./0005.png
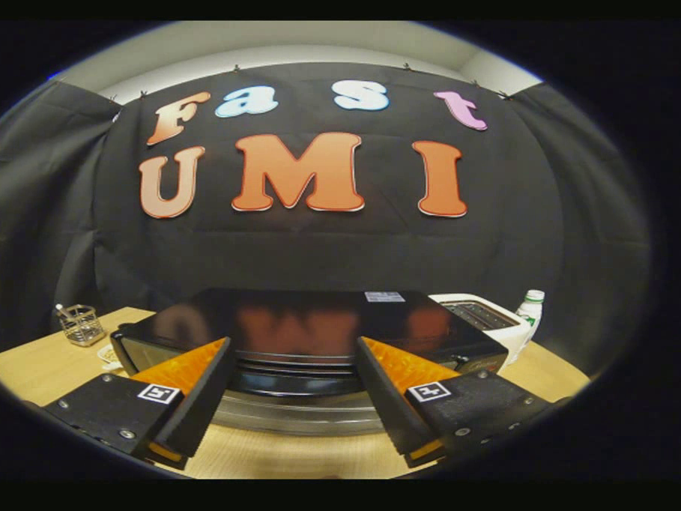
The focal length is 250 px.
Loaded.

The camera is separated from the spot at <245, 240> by 706mm.
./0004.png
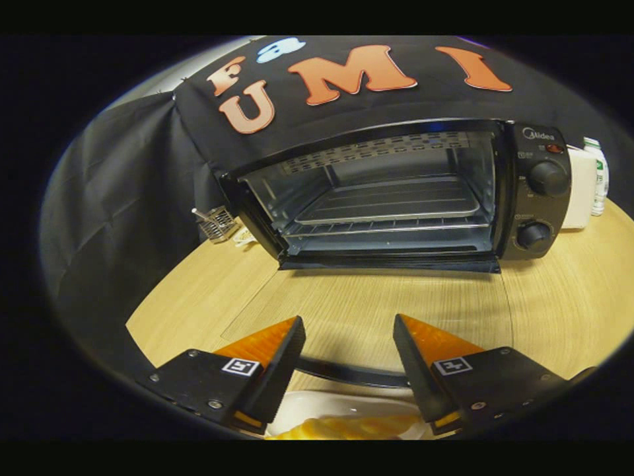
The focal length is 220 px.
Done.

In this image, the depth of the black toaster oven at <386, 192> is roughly 305mm.
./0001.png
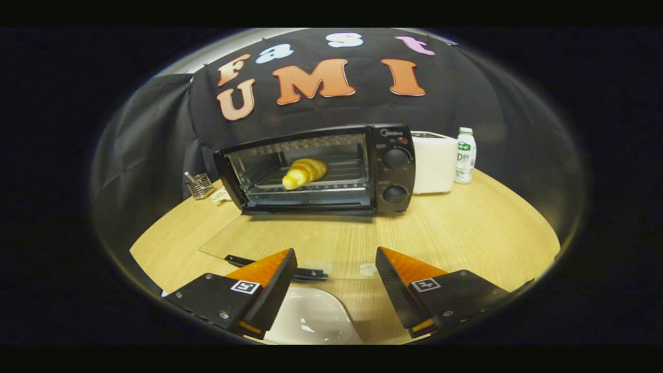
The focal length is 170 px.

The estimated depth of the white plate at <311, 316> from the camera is 138mm.
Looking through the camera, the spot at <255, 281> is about 82mm away.
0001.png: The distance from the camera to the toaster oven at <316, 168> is 322mm.
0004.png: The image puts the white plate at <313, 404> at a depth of 133mm.
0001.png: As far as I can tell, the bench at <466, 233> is 200mm from the camera.
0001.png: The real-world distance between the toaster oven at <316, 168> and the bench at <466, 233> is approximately 299mm.
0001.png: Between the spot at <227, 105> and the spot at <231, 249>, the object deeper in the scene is the spot at <227, 105>.
